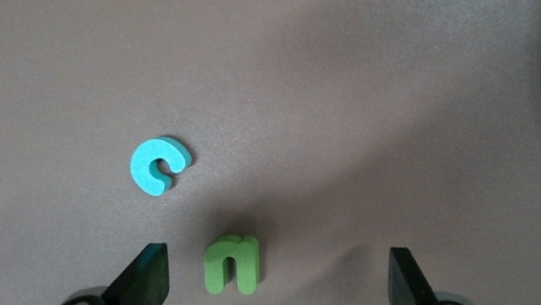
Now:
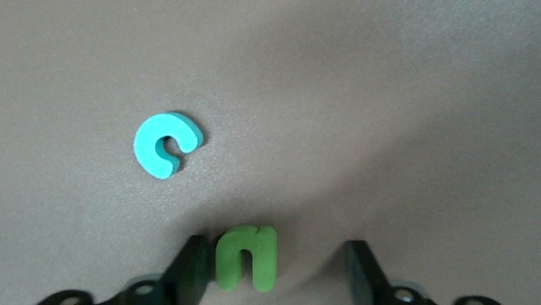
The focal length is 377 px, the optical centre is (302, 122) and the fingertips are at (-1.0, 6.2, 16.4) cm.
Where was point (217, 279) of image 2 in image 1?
[205, 284]
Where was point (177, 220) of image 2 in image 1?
[171, 232]
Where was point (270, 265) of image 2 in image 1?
[252, 270]
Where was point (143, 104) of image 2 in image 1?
[138, 130]
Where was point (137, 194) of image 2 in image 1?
[135, 209]
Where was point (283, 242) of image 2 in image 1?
[267, 248]
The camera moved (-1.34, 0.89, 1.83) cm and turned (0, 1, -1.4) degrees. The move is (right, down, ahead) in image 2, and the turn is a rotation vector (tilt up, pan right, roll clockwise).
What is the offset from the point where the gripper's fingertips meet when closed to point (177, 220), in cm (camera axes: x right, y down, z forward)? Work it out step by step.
In image 1: (171, 232)
Lens distortion: small
With the camera's turn undone = (171, 232) rotated by (0, -1, 1.4) degrees = (161, 229)
Shift in x = 161 - 177 = -16 px
Pixels from centre = 161 - 302 = -141 px
Depth = (focal length * move right - pixels from centre * move ahead) / shift = (377 * (-1.34) - (-141) * 1.83) / (-16) = (-505.18 - (-258.03)) / (-16) = -247.15 / (-16) = 15.4 cm
Right of the camera = (x - centre x) * depth / focal length = (177 - 302) * 15.4 / 377 = -5.1 cm
Down from the camera = (y - centre y) * depth / focal length = (220 - 122) * 15.4 / 377 = 4.0 cm
Offset = (right, down, depth) - fingertips = (-5.1, 4.0, 15.4) - (-1.0, 6.2, 16.4) = (-4.1, -2.2, -1.0) cm
Between the fingers? no
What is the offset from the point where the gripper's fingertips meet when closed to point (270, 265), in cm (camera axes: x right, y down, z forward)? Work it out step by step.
In image 1: (252, 270)
Lens distortion: small
With the camera's turn undone = (252, 270) rotated by (0, -1, 1.4) degrees = (242, 269)
Shift in x = 242 - 270 = -28 px
Pixels from centre = 242 - 302 = -60 px
Depth = (focal length * move right - pixels from centre * move ahead) / shift = (377 * (-1.34) - (-60) * 1.83) / (-28) = (-505.18 - (-109.8)) / (-28) = -395.38 / (-28) = 14.1 cm
Right of the camera = (x - centre x) * depth / focal length = (270 - 302) * 14.1 / 377 = -1.2 cm
Down from the camera = (y - centre y) * depth / focal length = (265 - 122) * 14.1 / 377 = 5.3 cm
Offset = (right, down, depth) - fingertips = (-1.2, 5.3, 14.1) - (-1.0, 6.2, 16.4) = (-0.2, -0.9, -2.3) cm
Between the fingers? maybe
